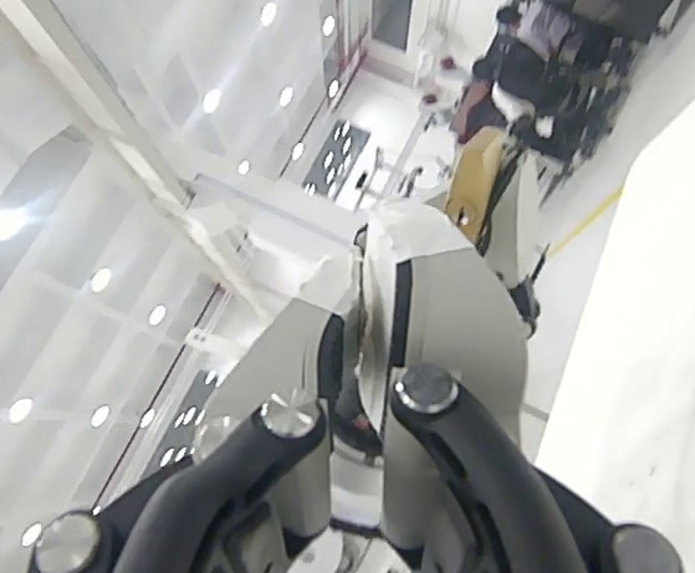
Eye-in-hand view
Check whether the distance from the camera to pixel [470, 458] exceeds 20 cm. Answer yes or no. No.
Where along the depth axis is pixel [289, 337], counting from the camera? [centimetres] About 12.9 cm.
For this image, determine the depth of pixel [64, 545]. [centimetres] About 8.7 cm.
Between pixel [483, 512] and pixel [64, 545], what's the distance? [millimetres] About 62 mm.
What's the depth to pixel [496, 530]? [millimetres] About 87 mm.
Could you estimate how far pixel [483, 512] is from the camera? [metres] About 0.090 m.
